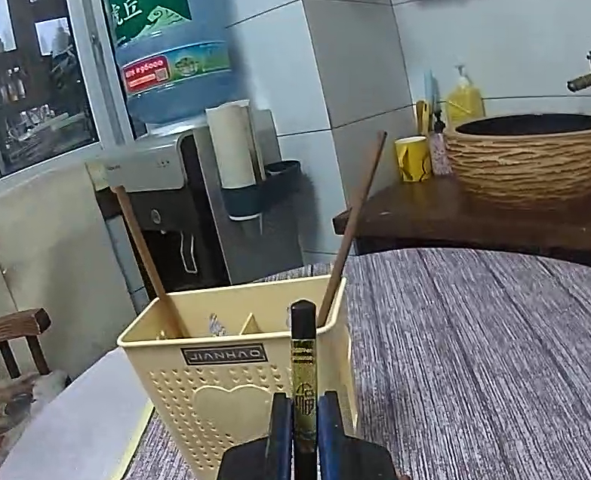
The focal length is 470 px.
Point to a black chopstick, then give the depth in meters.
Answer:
(302, 359), 0.116 meters

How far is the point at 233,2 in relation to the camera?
1.006m

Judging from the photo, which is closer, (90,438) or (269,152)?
(90,438)

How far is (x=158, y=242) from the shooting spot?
43.50 inches

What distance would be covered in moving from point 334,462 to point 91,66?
1241 millimetres

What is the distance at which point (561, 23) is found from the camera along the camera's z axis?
90.4 centimetres

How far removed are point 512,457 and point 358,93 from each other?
91.8 cm

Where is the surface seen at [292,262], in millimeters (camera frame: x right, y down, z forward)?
(-8, 55, 1161)

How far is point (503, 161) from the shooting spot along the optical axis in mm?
743

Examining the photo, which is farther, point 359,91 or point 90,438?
point 359,91

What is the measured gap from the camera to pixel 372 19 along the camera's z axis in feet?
3.590

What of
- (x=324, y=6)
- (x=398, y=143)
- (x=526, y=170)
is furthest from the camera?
(x=398, y=143)

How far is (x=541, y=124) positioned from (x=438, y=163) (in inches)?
11.22

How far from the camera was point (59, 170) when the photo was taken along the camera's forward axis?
1.016 m

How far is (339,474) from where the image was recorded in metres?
0.084

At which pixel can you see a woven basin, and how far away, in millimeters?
(536, 155), 700 millimeters

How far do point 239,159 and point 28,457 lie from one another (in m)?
0.654

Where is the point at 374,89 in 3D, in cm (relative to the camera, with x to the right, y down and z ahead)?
(19.5, -37.8, 110.8)

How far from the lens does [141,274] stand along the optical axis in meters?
1.171
